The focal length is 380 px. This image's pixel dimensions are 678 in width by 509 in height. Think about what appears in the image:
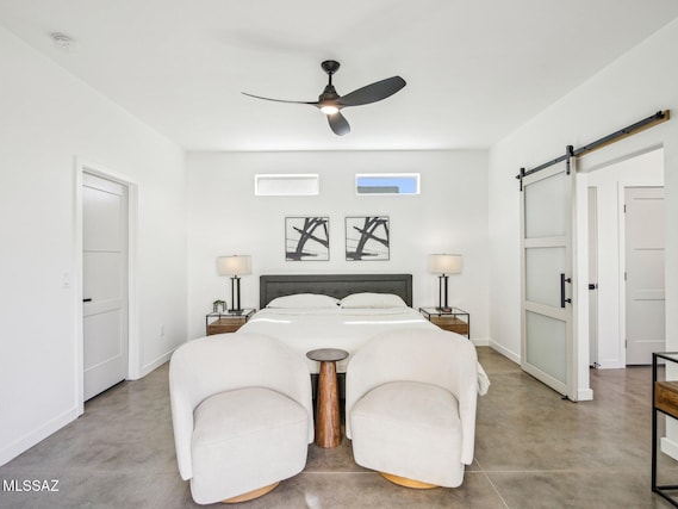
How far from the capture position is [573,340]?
11.1 feet

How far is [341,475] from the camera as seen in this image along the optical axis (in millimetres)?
2268

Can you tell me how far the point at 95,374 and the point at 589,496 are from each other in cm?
392

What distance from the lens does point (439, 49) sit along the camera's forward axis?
107 inches

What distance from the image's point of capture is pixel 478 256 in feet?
17.6

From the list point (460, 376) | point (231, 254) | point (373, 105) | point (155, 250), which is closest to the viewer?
point (460, 376)

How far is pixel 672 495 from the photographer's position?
6.85 ft

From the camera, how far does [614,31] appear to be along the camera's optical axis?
99.9 inches

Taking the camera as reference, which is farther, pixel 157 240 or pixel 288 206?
pixel 288 206

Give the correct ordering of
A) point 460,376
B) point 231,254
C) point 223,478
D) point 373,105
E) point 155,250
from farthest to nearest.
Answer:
point 231,254 → point 155,250 → point 373,105 → point 460,376 → point 223,478

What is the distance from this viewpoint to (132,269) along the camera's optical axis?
13.1 ft

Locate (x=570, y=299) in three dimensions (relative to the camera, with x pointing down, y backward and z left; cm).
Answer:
(41, -345, -210)

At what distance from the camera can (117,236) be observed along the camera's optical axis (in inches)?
152

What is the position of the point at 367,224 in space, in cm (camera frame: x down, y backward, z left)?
(-42, -528, -40)

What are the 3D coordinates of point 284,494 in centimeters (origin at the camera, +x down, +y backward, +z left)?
(133, -210, 31)

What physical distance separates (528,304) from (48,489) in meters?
4.33

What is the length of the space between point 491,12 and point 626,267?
11.8ft

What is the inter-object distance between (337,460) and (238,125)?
346 cm

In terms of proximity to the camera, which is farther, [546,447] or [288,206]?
[288,206]

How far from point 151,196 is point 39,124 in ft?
5.30

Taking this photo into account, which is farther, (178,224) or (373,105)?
(178,224)

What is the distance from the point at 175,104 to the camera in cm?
363

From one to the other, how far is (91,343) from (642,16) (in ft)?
16.1
